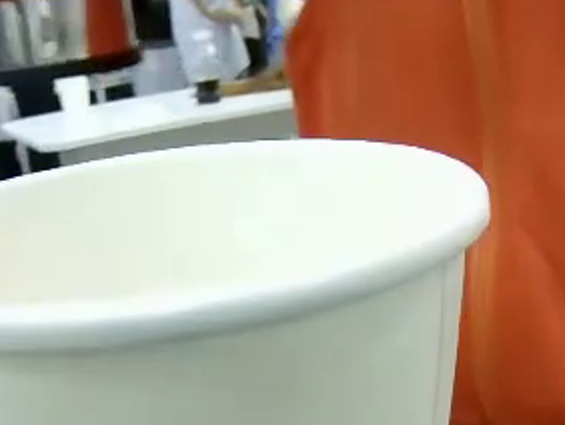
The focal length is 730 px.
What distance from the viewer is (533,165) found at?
0.882ft

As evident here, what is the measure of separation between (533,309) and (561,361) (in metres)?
0.024

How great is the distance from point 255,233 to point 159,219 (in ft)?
0.058

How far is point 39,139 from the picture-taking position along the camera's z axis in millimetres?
1615

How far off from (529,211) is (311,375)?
0.759 ft

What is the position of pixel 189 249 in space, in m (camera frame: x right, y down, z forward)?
(-0.017, 0.007, 0.133)

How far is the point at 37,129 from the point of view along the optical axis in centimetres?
175.3

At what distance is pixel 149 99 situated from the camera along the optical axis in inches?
81.07

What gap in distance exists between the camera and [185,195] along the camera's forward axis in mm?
133

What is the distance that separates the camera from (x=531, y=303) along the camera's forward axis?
0.906 ft

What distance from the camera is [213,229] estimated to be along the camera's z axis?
0.133 meters

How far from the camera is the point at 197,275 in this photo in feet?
0.437

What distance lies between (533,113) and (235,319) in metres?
0.235

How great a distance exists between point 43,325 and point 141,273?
0.076 m

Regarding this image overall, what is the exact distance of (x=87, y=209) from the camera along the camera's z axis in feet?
0.419

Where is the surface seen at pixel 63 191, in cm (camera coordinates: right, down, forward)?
(-3.9, -0.4, 12.6)

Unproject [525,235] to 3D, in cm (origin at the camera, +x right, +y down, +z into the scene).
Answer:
(9.6, 0.7, 27.6)
